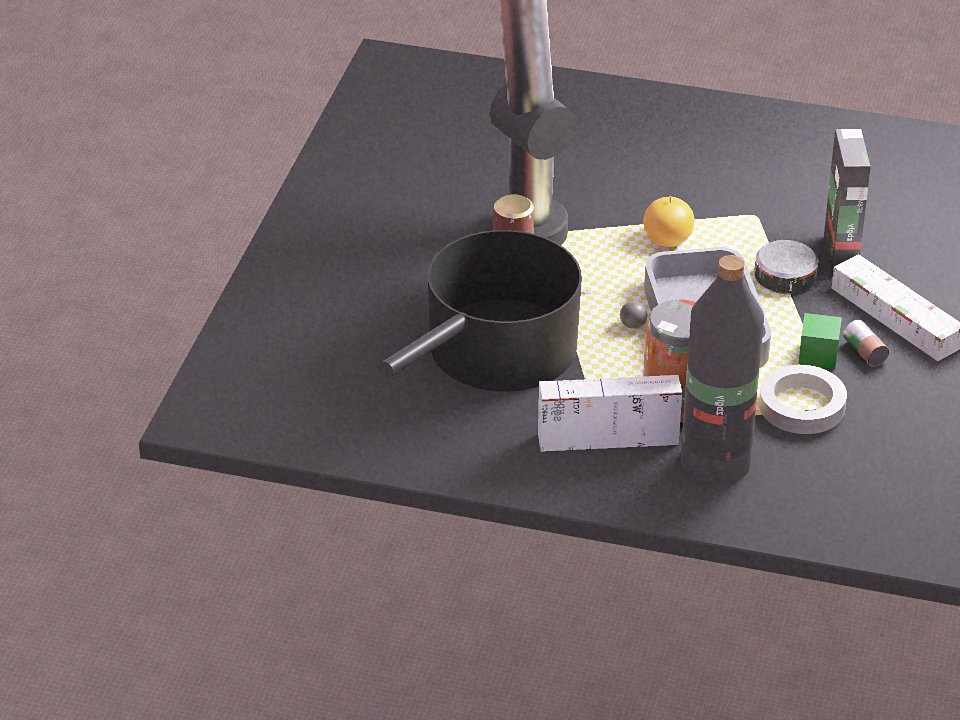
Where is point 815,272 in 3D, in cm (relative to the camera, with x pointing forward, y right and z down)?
(364.1, 45.4, -11.9)

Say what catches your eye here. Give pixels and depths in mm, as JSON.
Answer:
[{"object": "battery", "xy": [866, 343], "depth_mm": 3512}, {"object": "box", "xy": [897, 307], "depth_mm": 3560}]

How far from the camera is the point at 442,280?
3548mm

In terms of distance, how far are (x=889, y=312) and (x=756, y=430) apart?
0.948 feet

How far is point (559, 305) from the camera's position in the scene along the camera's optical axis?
3.584 metres

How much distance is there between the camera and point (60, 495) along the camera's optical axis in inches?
179.99

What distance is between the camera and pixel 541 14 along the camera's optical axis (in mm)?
3486

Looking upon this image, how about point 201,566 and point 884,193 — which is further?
point 201,566

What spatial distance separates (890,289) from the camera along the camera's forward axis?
3590mm

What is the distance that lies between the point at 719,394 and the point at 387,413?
17.80 inches

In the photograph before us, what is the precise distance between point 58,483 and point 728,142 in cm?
137.9

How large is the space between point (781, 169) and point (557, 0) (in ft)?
6.715

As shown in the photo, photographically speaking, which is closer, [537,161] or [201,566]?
[537,161]

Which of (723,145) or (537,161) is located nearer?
(537,161)

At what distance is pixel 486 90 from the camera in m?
4.031

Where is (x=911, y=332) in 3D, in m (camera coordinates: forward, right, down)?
(3.551, 0.570, -0.036)

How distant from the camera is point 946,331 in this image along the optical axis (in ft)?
11.549

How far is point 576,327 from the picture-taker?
3.498 meters
